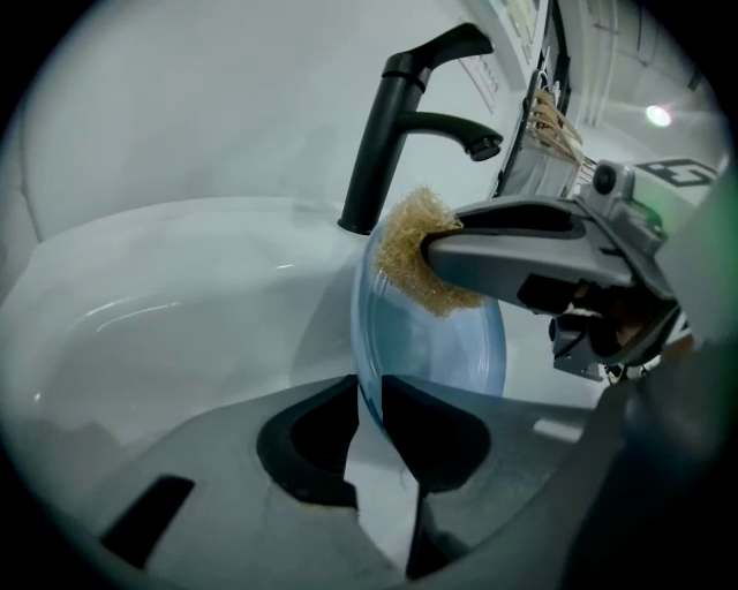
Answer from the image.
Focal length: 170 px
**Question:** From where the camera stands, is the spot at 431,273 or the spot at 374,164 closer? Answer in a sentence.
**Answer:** The spot at 431,273 is the nearer one.

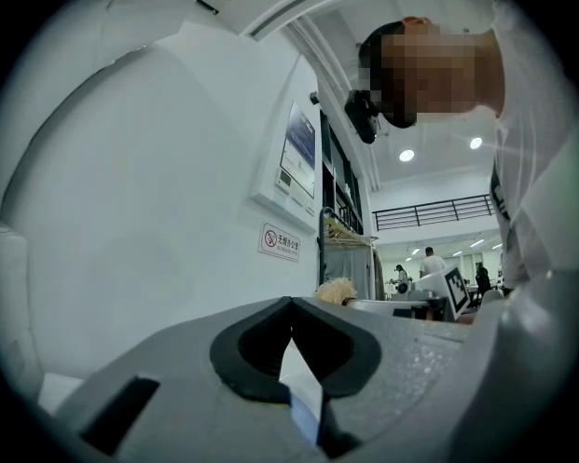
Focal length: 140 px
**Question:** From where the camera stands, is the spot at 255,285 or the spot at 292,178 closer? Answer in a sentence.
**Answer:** The spot at 255,285 is the nearer one.

